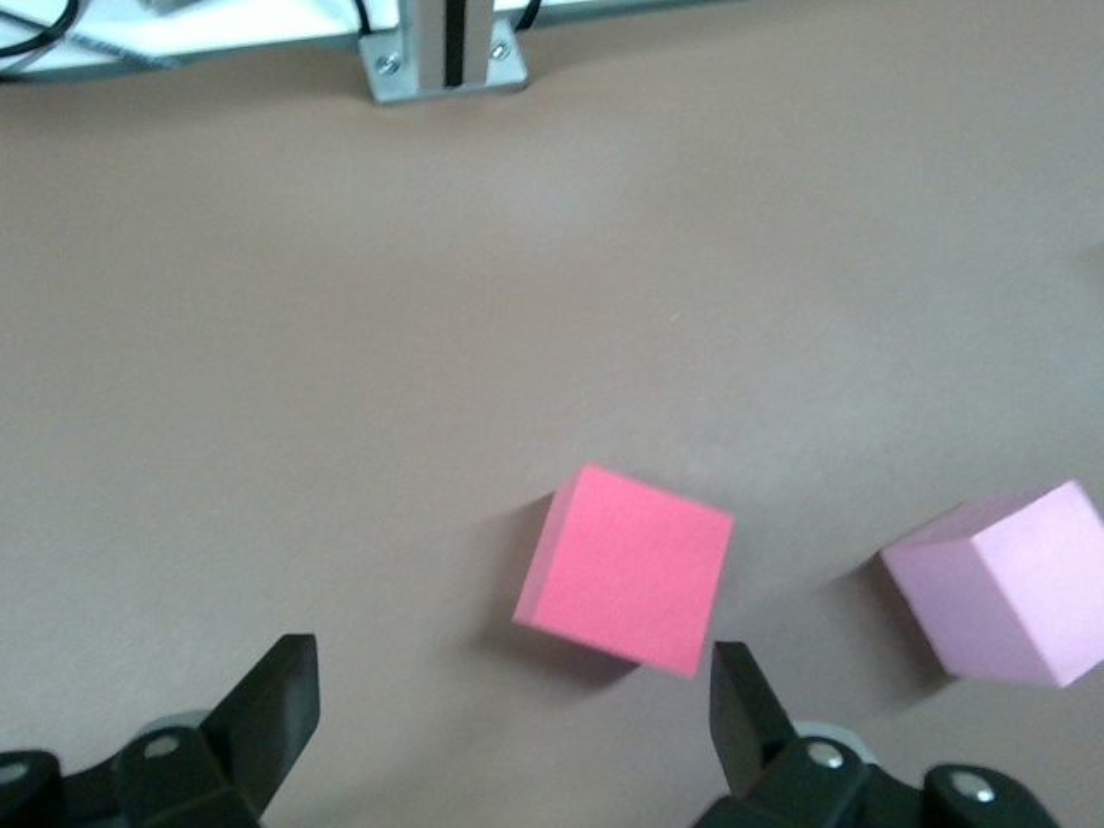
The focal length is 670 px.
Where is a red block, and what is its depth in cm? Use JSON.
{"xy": [625, 570], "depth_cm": 23.6}
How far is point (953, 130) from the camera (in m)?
0.40
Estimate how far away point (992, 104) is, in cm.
41.0
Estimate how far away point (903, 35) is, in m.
0.41
